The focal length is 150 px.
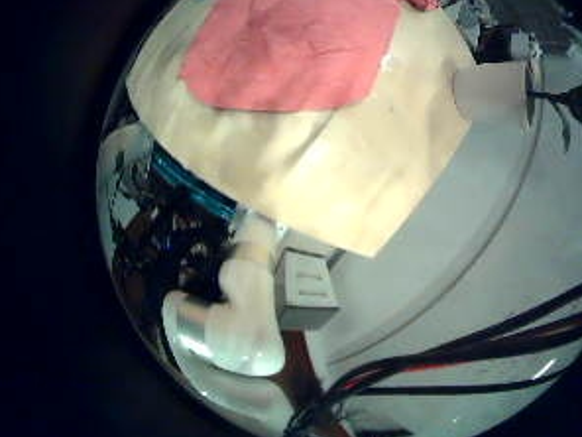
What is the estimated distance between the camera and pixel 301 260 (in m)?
1.35

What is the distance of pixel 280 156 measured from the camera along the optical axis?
280 millimetres

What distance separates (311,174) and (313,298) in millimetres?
1022

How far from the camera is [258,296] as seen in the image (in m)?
0.21

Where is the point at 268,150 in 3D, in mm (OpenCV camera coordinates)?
(-50, -123, 276)

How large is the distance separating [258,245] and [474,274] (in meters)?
0.85

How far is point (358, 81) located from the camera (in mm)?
176

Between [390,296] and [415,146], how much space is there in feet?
2.87

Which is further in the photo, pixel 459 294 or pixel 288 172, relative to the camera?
pixel 459 294

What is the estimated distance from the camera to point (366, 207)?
0.33m

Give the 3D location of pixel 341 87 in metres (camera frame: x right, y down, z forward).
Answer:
(0.065, -0.232, 0.191)

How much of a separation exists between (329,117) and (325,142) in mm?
50

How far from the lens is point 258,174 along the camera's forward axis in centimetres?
30.2

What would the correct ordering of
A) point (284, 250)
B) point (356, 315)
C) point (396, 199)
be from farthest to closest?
point (284, 250)
point (356, 315)
point (396, 199)

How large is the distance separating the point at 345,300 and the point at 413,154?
1.16m

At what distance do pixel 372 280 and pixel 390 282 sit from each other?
0.476 ft

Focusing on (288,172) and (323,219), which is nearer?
(288,172)

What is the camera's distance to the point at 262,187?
31.7 cm

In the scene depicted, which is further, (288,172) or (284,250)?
(284,250)

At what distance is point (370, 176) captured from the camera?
286 millimetres

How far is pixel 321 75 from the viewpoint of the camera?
0.19m

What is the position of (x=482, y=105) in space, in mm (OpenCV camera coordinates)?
(394, -246, 61)

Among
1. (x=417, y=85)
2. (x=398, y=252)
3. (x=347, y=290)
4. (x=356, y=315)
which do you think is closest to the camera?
(x=417, y=85)
